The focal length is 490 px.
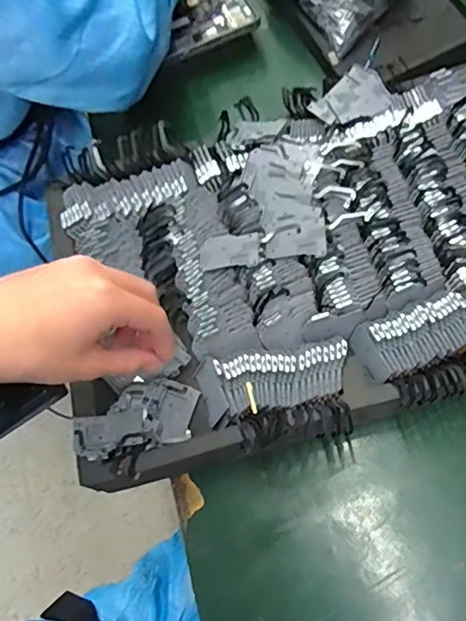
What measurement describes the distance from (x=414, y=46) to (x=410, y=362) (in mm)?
367

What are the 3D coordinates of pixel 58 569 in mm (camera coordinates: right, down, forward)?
(-370, 574, 1044)

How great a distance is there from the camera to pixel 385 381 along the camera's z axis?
35.4 cm

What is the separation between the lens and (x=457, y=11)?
0.568 metres

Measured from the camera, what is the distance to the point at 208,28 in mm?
616

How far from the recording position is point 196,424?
1.290 feet

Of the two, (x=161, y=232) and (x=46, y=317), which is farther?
(x=161, y=232)

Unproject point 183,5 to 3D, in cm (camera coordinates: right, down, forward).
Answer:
(-3.7, -29.8, 62.8)

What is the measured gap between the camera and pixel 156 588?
467 mm

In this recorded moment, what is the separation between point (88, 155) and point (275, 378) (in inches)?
10.83

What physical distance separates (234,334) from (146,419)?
95mm

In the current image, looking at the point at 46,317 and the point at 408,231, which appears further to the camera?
the point at 408,231

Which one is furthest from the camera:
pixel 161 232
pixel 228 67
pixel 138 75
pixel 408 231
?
pixel 228 67

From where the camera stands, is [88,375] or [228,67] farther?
[228,67]

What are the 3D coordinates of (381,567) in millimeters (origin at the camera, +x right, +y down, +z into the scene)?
(109, 191, 315)

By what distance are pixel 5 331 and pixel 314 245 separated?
22.7cm

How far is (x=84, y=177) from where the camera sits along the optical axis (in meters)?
0.515

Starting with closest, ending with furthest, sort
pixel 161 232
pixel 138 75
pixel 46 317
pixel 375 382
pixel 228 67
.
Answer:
1. pixel 46 317
2. pixel 375 382
3. pixel 161 232
4. pixel 138 75
5. pixel 228 67

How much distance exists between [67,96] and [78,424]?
0.983ft

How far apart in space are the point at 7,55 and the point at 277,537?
0.443 m

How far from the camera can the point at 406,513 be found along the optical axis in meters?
0.333

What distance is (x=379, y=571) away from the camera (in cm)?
31.4

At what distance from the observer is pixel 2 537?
1112 millimetres
